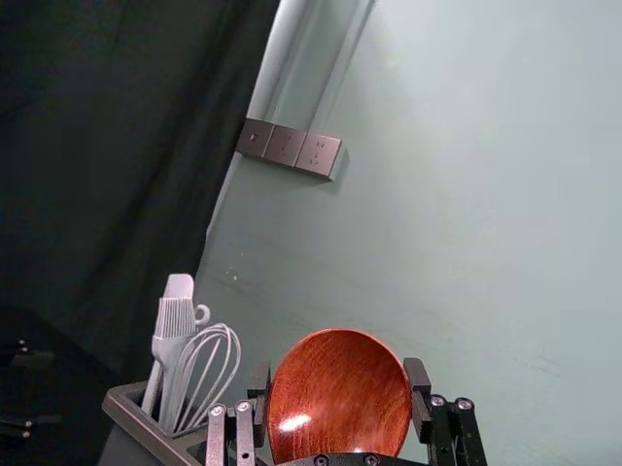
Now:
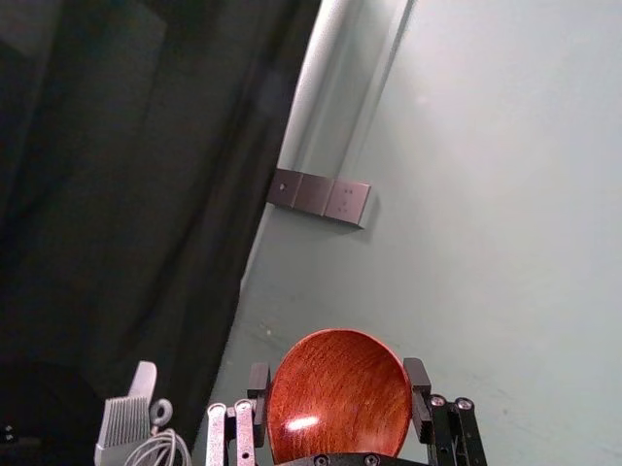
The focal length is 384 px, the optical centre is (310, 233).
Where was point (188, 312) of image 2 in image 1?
[153, 256]
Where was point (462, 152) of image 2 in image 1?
[426, 115]
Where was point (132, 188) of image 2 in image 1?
[100, 125]
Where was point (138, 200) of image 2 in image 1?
[106, 138]
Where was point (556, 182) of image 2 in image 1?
[505, 146]
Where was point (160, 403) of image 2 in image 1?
[199, 307]
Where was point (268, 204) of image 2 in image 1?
[236, 153]
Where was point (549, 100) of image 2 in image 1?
[504, 73]
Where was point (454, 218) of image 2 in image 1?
[416, 174]
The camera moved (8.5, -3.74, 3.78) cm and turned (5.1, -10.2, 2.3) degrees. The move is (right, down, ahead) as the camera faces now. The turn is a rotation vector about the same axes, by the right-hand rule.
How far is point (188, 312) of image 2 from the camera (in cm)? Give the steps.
Same point in image 1: (153, 256)
Lens distortion: small
With the camera's turn undone = (153, 256) rotated by (-5.1, 10.2, -2.3) degrees = (229, 293)
Disparity in x = 229 - 188 = 41 px
Pixels from centre = 229 - 310 = -81 px
Depth = (focal length * move right - pixels from centre * move ahead) / disparity = (384 * 8.5 - (-81) * 3.78) / 41 = (3264 - (-306.18)) / 41 = 3570.18 / 41 = 87.1 cm
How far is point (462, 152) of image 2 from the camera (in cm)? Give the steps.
Same point in image 1: (426, 115)
Lens distortion: small
With the camera's turn undone = (426, 115) rotated by (-5.1, 10.2, -2.3) degrees = (497, 138)
Disparity in x = 497 - 462 = 35 px
Pixels from centre = 497 - 310 = 187 px
Depth = (focal length * move right - pixels from centre * move ahead) / disparity = (384 * 8.5 - 187 * 3.78) / 35 = (3264 - 706.86) / 35 = 2557.14 / 35 = 73.1 cm
